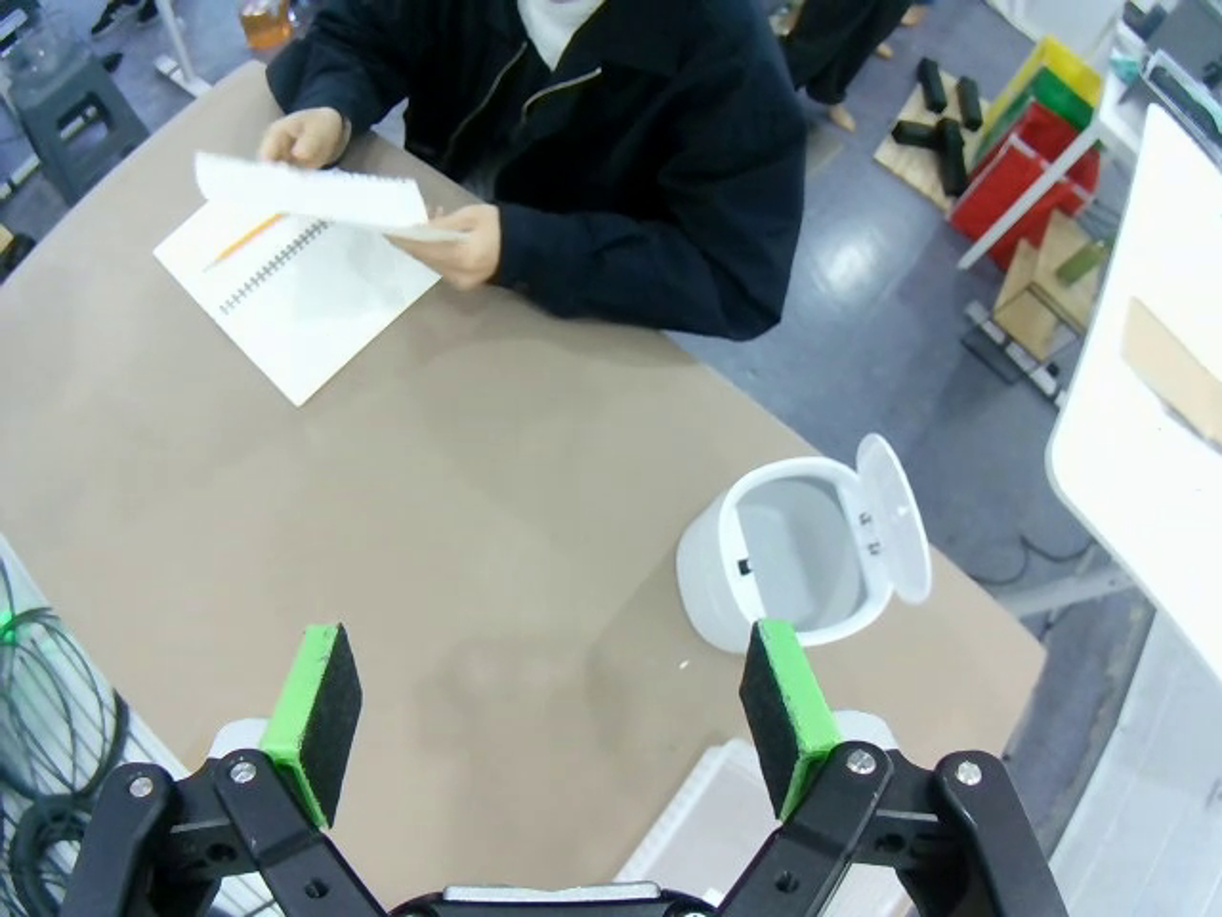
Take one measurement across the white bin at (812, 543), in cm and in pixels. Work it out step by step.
Real size ≈ 13.5 cm
Opposite edges: (773, 463), (826, 642)
Apparent size = √((826 − 773)² + (642 − 463)²) = 187 px
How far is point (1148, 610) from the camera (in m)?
1.640
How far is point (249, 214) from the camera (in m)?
0.639
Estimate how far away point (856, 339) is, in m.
1.778
